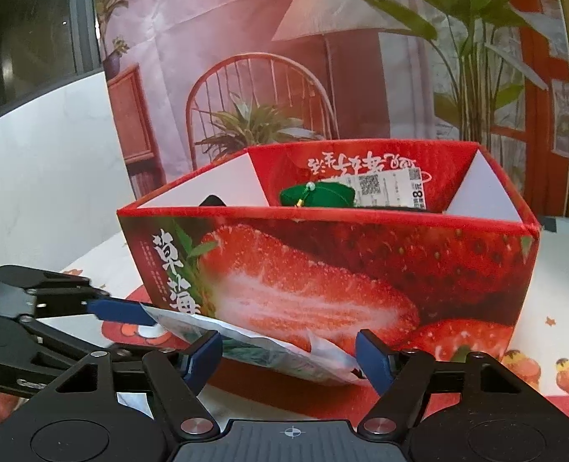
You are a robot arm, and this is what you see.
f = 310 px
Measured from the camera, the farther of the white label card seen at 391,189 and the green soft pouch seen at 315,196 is the white label card.
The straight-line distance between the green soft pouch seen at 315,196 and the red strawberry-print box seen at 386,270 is 13.3 cm.
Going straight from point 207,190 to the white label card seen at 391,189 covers 21.9 cm.
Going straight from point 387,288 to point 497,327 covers 7.1 cm.
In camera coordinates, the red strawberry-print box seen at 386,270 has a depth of 15.8 cm.
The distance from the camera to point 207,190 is 35.7 cm.
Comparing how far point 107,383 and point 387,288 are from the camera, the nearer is point 107,383.
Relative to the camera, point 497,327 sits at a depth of 13.9 cm.
